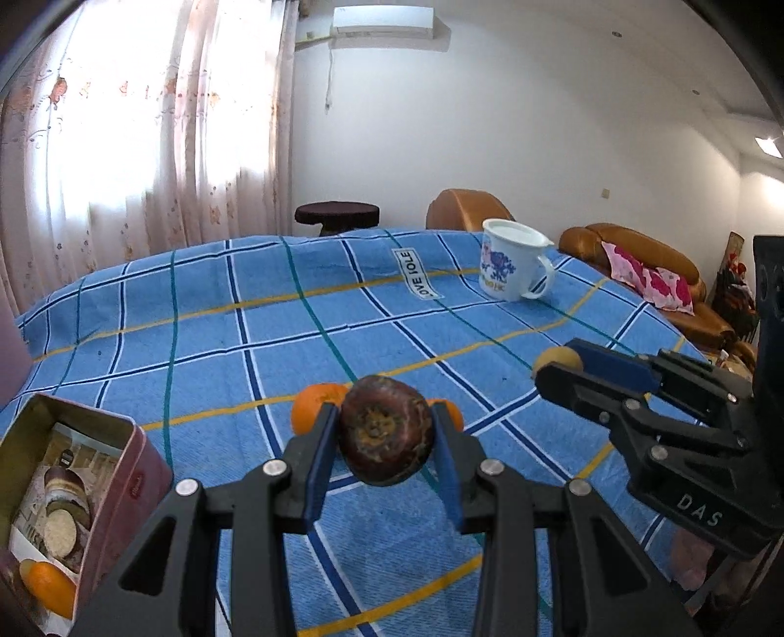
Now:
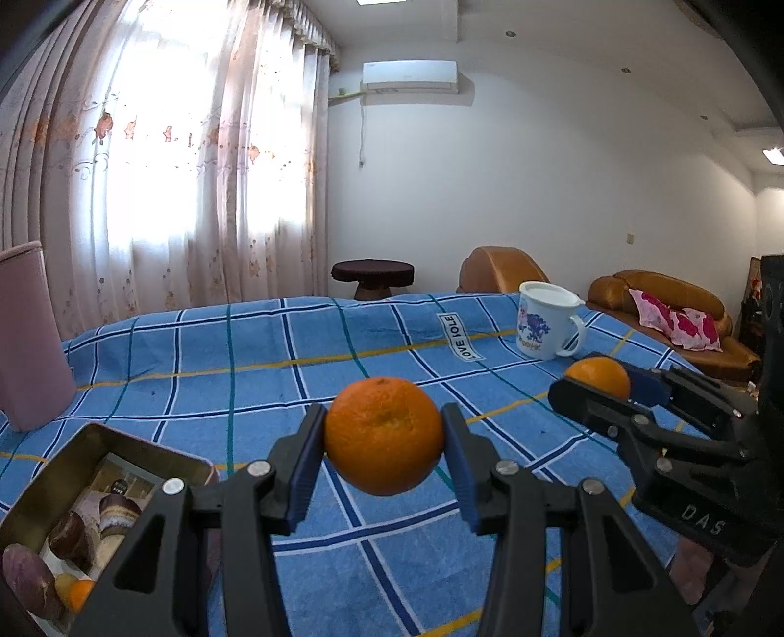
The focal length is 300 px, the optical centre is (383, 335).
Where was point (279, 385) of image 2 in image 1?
[221, 331]
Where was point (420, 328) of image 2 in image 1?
[373, 264]
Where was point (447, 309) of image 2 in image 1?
[404, 244]
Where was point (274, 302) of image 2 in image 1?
[219, 243]
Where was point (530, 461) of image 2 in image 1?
[490, 411]
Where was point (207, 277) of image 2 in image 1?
[166, 227]
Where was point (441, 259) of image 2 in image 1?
[408, 202]
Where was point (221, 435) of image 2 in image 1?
[160, 389]
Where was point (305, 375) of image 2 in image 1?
[248, 319]
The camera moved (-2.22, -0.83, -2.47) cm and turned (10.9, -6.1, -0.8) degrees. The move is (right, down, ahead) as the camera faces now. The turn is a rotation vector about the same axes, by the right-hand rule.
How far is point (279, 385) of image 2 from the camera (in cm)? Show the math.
In image 1: (221, 331)
Lens distortion: too large to triangulate
Estimated depth ≈ 31.4 cm
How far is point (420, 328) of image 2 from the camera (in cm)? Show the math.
In image 1: (373, 264)
Lens distortion: small
With the camera's turn undone = (373, 264) rotated by (-10.9, 6.1, 0.8) degrees = (405, 322)
Shift in x = 405 - 420 = -15 px
Pixels from centre = 405 - 383 = 22 px
Depth = (focal length · move right - pixels from centre · move ahead) / shift = (300 · (-2.22) - 22 · (-2.47)) / (-15) = (-666 - (-54.34)) / (-15) = -611.66 / (-15) = 40.8 cm
